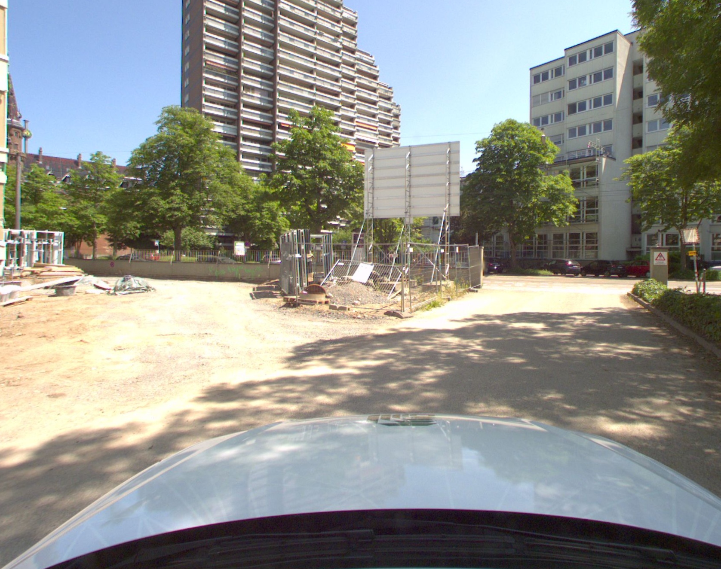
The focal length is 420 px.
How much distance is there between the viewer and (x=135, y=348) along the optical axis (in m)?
7.89

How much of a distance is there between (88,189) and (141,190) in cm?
1248

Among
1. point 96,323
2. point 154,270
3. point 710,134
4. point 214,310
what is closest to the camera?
point 710,134

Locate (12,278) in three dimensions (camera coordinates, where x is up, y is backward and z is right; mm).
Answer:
(373, -22528, -17280)

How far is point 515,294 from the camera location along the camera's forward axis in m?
16.5

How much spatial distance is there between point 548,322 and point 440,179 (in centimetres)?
1148

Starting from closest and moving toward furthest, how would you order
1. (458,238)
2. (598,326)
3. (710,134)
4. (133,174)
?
1. (710,134)
2. (598,326)
3. (133,174)
4. (458,238)

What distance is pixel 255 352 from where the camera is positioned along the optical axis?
7421 millimetres

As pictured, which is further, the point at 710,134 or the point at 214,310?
the point at 214,310

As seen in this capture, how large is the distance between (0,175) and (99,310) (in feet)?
42.6

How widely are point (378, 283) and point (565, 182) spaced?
82.1 feet

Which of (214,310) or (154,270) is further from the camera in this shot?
(154,270)

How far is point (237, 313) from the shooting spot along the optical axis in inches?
478

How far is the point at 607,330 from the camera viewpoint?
8408 mm

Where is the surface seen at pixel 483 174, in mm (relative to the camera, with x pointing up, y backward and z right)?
(9853, -36316, 11301)

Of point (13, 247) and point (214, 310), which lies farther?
point (13, 247)

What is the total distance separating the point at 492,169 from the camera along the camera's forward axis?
34.3 metres

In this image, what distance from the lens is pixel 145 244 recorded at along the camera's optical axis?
68.7 meters

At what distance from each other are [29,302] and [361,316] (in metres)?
11.1

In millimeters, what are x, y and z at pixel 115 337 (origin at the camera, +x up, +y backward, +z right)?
(-1021, -8938, -4862)

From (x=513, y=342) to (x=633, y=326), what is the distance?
3.38m

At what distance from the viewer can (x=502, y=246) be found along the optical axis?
4951 centimetres

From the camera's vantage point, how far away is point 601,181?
3955cm
